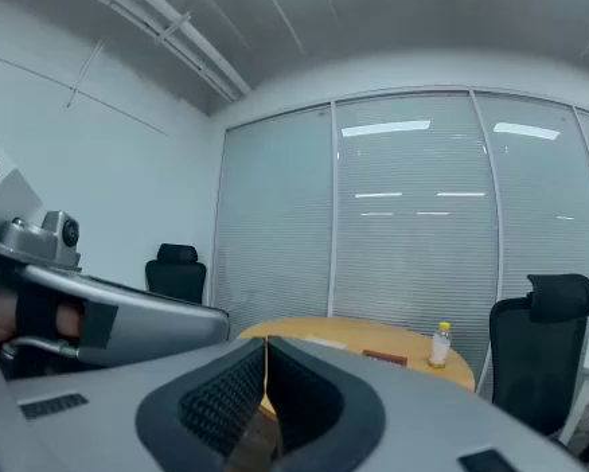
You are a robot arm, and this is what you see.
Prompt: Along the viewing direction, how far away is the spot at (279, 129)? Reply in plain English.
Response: The spot at (279, 129) appears at a camera distance of 159.4 cm.

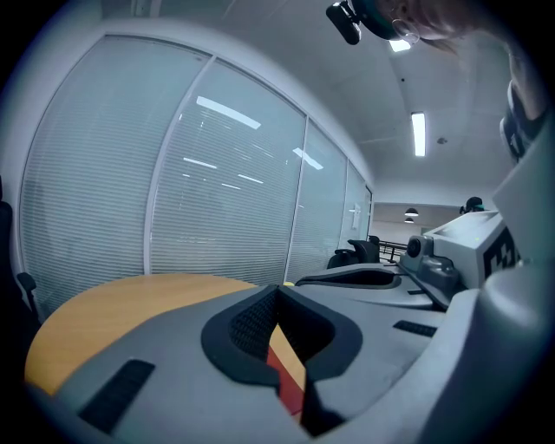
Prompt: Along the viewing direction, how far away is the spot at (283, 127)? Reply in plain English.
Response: The spot at (283, 127) appears at a camera distance of 104.0 cm.

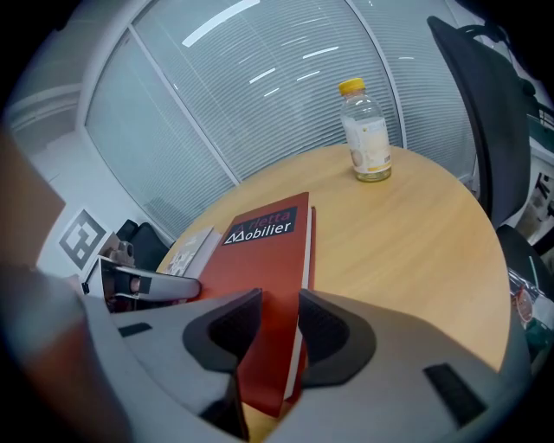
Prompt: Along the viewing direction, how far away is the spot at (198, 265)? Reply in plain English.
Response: The spot at (198, 265) appears at a camera distance of 24.9 cm.

